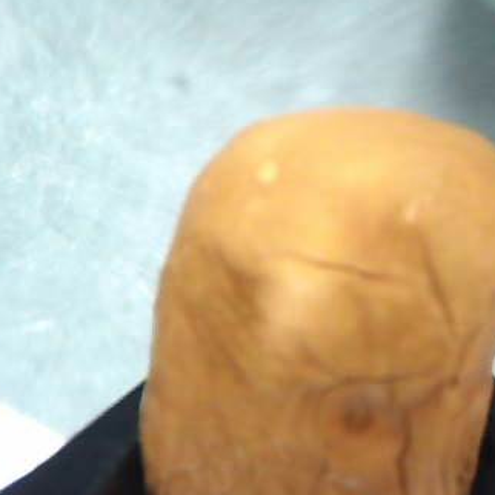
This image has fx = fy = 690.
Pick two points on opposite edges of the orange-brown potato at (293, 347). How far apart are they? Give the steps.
True size ≈ 4.3 cm
Edges: (155, 328), (490, 375)
Size in pixels = √((490 − 155)² + (375 − 328)²) = 338 px
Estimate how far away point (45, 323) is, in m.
0.235
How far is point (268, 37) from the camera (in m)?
0.186
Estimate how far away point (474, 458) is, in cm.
8.9
